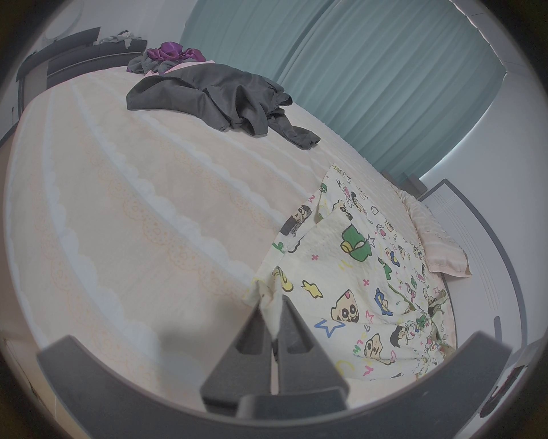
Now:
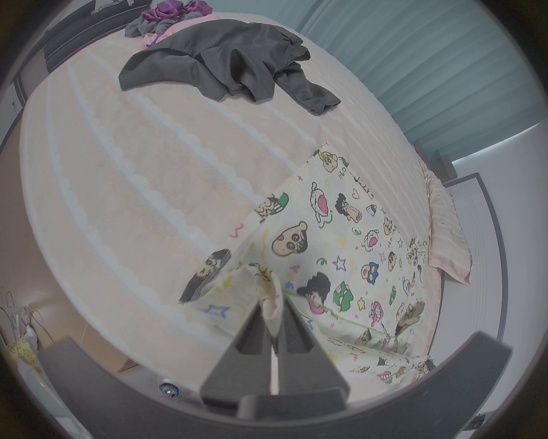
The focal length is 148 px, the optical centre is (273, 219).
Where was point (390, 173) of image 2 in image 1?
[373, 195]
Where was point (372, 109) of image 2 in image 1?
[343, 147]
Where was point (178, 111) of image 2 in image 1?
[186, 132]
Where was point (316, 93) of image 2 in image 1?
[300, 132]
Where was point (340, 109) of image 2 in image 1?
[320, 146]
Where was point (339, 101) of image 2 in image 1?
[319, 139]
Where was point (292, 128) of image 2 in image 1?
[289, 157]
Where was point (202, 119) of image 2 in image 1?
[210, 142]
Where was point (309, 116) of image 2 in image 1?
[298, 150]
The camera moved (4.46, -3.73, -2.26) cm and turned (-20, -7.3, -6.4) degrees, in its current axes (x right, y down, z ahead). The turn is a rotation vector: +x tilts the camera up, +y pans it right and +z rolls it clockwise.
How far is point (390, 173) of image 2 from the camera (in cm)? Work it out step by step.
Match in image 1: (373, 195)
Lens distortion: too large to triangulate
Depth ≈ 37.3 cm
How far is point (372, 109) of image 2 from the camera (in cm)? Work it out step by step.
Match in image 1: (343, 147)
Lens distortion: too large to triangulate
Depth ≈ 51.5 cm
